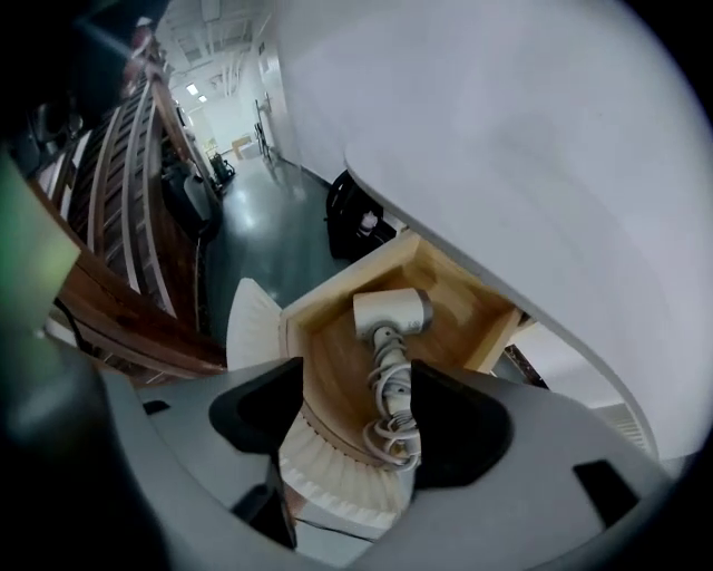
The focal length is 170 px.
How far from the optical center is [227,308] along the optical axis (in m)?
1.076

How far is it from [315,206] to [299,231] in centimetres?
38.9

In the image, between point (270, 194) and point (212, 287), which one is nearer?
point (212, 287)

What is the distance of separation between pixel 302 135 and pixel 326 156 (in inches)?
25.88

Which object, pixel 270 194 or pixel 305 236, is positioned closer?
pixel 305 236

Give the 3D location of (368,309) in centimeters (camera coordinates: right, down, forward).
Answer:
(1.7, 3.3, 21.2)

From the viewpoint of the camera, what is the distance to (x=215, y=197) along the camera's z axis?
1689 mm

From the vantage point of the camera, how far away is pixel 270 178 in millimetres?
2219

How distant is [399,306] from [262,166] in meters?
3.793

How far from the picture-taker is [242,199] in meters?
1.939

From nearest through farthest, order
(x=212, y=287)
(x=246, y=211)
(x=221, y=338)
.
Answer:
(x=221, y=338)
(x=212, y=287)
(x=246, y=211)

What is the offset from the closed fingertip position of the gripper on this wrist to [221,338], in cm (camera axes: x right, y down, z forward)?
(-91.5, 32.7, 85.1)

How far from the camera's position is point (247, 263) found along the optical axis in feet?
4.232

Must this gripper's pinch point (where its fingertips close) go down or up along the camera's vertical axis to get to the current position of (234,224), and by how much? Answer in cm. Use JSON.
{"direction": "up", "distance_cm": 71.1}

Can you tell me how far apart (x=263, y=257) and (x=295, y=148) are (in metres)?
1.892

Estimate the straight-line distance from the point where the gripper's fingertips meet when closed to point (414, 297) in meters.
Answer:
0.142

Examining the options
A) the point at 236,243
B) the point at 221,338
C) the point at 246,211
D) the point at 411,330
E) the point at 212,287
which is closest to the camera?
the point at 411,330

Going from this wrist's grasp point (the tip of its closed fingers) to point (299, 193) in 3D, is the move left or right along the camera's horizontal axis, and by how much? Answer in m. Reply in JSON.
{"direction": "left", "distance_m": 0.668}

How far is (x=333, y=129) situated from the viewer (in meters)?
1.147

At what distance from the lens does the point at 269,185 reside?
6.817 ft

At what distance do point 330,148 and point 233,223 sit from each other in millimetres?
1318

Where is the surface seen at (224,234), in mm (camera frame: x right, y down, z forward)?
(-1402, -524, 1517)

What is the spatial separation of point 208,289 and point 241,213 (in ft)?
3.494

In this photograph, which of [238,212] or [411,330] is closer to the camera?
[411,330]

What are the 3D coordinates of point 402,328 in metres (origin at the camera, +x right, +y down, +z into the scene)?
(0.061, 0.058, 0.209)

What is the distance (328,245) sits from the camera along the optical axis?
1.353 metres

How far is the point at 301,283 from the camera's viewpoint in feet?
3.872
